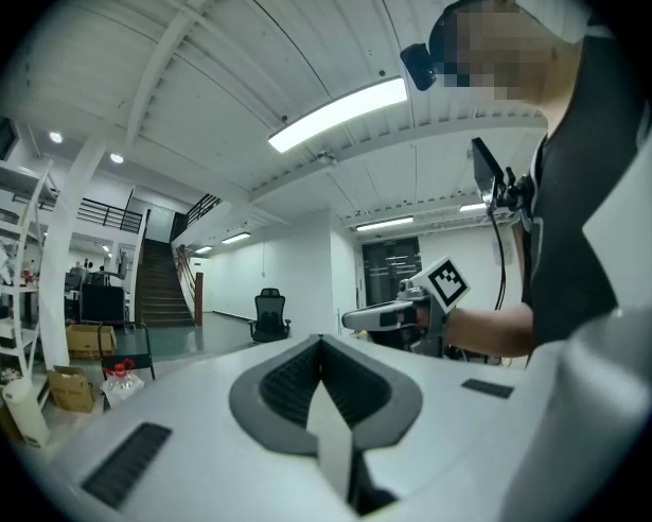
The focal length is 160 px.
> Which is farther away in this picture, the point at (446, 142) or the point at (264, 254)? Reply in plain English.
The point at (264, 254) is further.
> How far from the camera would you say the point at (370, 125) is? Reply in plain English.
Its depth is about 143 centimeters.
> I need the actual distance from the point at (264, 254) to the point at (193, 262), not the on-screen one. Reply in plain English.
They're about 333 centimeters apart.
> Could you work out the distance between the point at (198, 224) and the point at (370, 125)? Reply in plain English.
Straight line: 480 centimeters.
> In three-dimensional space, how far apart are the point at (446, 142) and the point at (328, 264)? Reply in plain English.
roughly 274 centimeters
> Would you say the point at (198, 224) or the point at (328, 264) is farther from the camera? Reply in plain English.
The point at (198, 224) is further.
> Is the point at (200, 156) out past 70 centimeters from the camera? (Y/N)
Y.
> Report the depth value at the point at (193, 262). Reply in plain English.
That's 482 centimeters.
